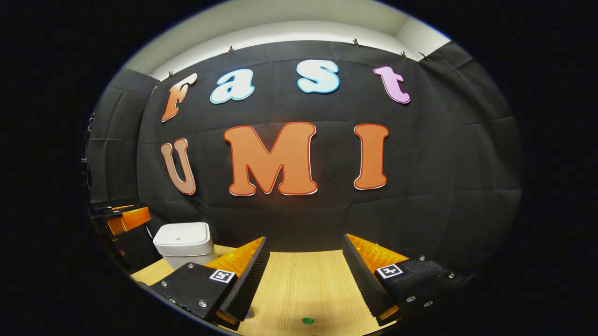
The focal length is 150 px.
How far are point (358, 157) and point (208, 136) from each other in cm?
66.5

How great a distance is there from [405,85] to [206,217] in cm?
130.0

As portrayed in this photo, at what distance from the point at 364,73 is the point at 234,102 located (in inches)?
24.71

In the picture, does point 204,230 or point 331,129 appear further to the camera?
point 331,129

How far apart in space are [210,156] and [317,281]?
0.734 m

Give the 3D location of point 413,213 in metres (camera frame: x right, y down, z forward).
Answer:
(0.600, 0.251, 0.602)

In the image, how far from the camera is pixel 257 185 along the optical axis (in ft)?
1.993

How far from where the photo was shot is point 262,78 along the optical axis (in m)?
0.543

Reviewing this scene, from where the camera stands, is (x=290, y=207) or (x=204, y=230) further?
(x=290, y=207)

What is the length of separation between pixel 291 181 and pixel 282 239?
330 millimetres

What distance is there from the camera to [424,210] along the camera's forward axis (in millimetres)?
586

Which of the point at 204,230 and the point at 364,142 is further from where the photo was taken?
the point at 364,142

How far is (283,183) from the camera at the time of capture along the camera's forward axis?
1.954 feet

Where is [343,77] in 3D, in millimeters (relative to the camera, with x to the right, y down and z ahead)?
(199, -481, 533)

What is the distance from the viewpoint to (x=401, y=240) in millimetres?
625

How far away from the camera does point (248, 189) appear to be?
23.82 inches

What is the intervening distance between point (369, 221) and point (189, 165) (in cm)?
89.3

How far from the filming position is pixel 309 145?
573 millimetres

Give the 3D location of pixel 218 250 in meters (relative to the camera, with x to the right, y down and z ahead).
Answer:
(-0.433, 0.477, 0.623)

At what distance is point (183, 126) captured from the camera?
54.0cm

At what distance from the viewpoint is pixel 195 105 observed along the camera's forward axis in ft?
1.802
